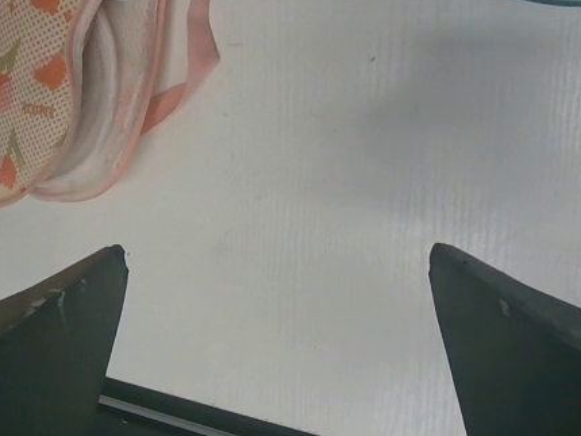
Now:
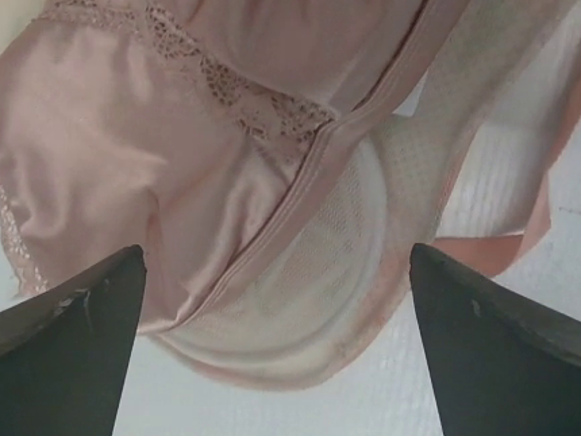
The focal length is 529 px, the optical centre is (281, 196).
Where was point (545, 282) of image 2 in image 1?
[233, 99]
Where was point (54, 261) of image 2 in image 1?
out of view
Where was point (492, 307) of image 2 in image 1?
on the gripper
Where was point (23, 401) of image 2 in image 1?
on the gripper
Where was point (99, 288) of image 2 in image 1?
on the gripper
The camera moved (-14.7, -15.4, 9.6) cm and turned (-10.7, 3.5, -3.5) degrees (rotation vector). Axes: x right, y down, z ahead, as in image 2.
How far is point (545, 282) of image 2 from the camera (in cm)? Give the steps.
In image 1: (233, 99)
Lens distortion: small
Corrected for the turn = (233, 99) rotated by (10.7, -3.5, 3.5) degrees = (206, -13)
Disparity in x = 206 - 545 = -339 px
Pixels from centre = 206 - 281 = -75 px
Depth = (focal length * move right - pixels from centre * move ahead) / disparity = (529 * (-14.7) - (-75) * 9.6) / (-339) = (-7776.3 - (-720)) / (-339) = -7056.3 / (-339) = 20.8 cm
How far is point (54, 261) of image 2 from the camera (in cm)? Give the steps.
In image 1: out of view, so can't triangulate
Depth ~ 21.4 cm
